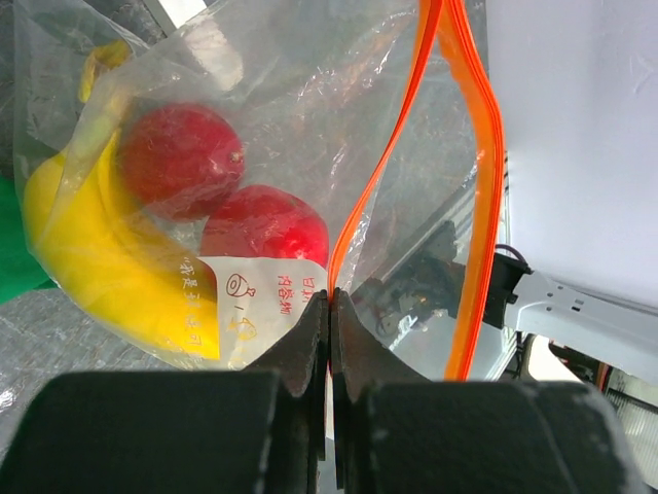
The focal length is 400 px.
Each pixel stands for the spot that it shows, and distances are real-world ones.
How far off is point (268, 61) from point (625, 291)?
753 millimetres

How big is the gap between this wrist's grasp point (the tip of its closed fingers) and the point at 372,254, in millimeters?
372

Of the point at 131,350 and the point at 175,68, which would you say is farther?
the point at 131,350

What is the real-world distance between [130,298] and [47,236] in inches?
2.18

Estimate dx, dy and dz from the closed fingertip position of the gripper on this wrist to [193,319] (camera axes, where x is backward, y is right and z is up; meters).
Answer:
(-0.054, -0.070, -0.017)

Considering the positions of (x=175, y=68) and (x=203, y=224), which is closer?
(x=203, y=224)

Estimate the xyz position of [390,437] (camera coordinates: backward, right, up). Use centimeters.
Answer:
(-3.2, 0.4, -1.5)

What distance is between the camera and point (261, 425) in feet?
0.111

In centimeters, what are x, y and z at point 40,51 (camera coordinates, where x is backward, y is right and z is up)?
(-23.2, -17.1, 11.4)

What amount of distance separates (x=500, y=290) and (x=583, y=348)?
4.19 inches

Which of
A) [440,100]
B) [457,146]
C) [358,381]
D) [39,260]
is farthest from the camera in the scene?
[457,146]

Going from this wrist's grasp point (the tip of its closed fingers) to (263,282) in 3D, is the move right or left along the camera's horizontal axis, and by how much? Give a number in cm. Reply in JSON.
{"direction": "left", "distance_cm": 2.8}

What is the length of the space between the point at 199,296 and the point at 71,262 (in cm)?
7.0

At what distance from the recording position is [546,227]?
77.2 cm

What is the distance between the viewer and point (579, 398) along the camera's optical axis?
0.035 meters

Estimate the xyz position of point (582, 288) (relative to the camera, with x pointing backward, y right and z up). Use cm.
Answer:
(-80.2, 49.6, -8.0)

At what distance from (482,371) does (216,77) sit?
852 millimetres

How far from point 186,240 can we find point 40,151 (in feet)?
0.349

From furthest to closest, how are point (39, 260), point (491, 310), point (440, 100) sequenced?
point (440, 100)
point (491, 310)
point (39, 260)

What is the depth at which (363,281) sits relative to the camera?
51.6 cm

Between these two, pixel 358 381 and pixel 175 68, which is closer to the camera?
pixel 358 381

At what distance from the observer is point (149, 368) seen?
13.00 inches

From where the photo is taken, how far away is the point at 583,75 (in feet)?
1.877

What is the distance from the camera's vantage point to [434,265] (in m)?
0.580

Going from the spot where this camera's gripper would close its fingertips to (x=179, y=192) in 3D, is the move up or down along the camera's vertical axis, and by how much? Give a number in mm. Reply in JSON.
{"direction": "up", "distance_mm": 52}

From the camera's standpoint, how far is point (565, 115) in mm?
621

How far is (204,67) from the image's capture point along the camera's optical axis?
0.297 metres
